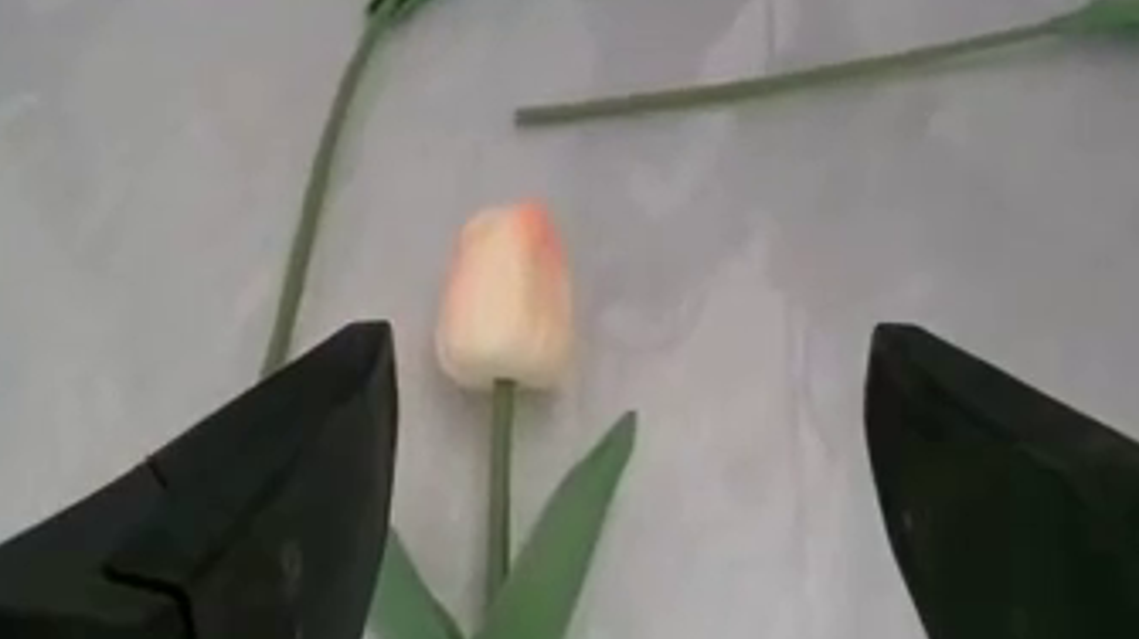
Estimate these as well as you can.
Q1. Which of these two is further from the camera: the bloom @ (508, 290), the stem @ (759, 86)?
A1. The stem is more distant.

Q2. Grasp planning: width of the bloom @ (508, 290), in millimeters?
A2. Roughly 29 millimeters.

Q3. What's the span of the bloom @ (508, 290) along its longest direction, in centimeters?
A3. About 4.1 centimeters, I think.

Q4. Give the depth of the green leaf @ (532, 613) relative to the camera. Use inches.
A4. 8.8 inches or so.

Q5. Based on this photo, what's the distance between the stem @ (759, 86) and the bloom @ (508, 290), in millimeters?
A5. That's roughly 129 millimeters.

